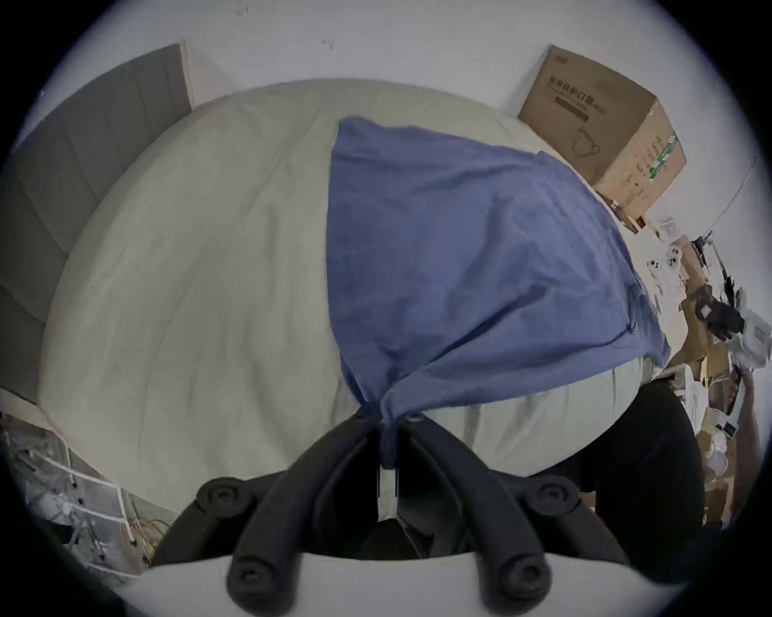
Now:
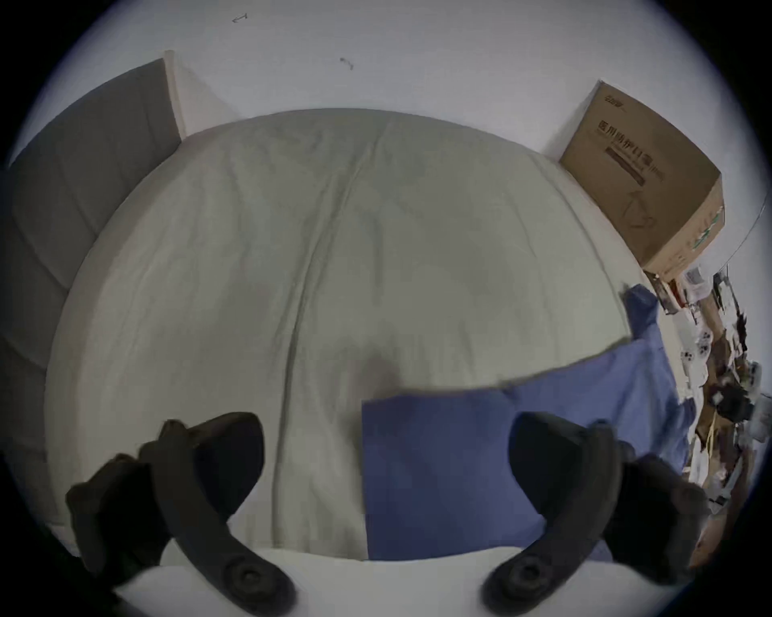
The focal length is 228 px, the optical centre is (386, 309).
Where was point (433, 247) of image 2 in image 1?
[376, 127]
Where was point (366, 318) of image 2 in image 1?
[330, 144]
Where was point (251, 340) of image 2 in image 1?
[264, 155]
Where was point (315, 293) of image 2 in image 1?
[303, 139]
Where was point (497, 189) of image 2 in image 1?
[436, 114]
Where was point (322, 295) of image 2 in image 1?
[307, 140]
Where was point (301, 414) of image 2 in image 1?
[286, 171]
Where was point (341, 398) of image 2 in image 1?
[310, 164]
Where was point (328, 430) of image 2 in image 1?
[300, 174]
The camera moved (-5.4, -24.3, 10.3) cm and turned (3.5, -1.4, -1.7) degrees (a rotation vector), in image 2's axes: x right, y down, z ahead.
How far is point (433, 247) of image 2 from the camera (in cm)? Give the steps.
In image 1: (376, 127)
Lens distortion: too large to triangulate
Depth by eye ≈ 24.7 cm
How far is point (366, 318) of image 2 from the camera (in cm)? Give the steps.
In image 1: (330, 144)
Lens distortion: too large to triangulate
Depth by eye ≈ 19.4 cm
